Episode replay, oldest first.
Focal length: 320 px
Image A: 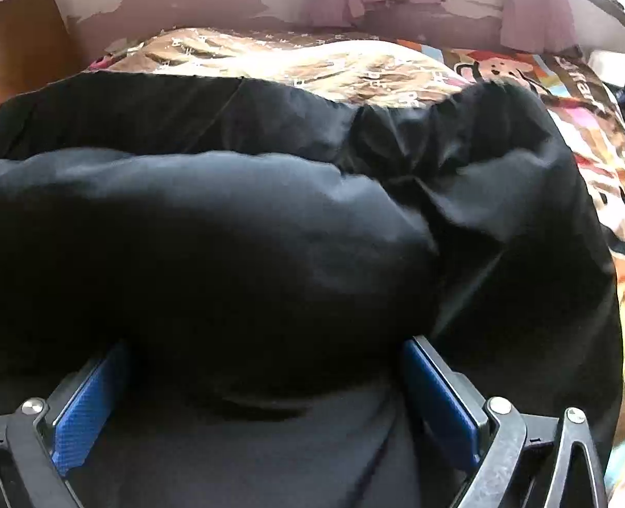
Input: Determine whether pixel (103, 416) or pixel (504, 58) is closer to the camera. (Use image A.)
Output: Pixel (103, 416).
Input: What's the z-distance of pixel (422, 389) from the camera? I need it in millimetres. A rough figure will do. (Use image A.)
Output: Around 91 mm.
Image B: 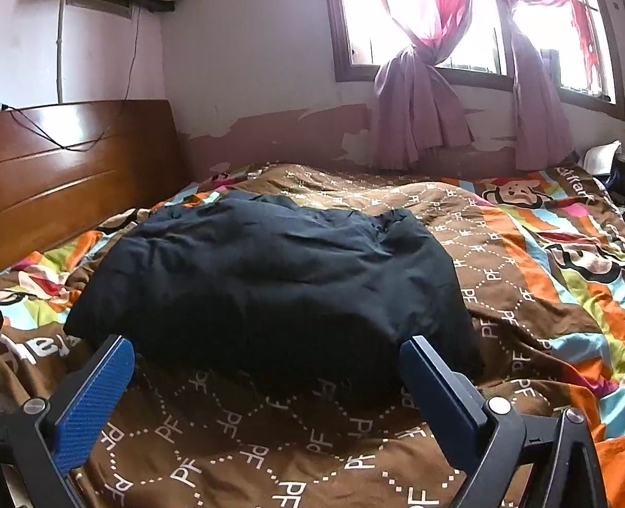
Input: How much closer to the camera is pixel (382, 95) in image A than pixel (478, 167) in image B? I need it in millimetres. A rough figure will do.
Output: 891 mm.
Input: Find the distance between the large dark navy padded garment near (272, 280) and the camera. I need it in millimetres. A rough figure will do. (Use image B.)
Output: Around 327 mm.
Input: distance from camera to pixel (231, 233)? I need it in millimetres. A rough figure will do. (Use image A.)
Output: Around 81 mm.
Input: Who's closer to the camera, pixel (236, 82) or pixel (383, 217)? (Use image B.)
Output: Pixel (383, 217).
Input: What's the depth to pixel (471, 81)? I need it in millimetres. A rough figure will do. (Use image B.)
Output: Around 1155 mm.
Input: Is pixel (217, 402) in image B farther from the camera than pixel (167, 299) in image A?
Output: Yes.
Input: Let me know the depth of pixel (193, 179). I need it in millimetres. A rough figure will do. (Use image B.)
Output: Around 1555 mm.
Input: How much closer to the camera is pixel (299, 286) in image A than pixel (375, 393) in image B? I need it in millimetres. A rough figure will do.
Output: 233 mm.
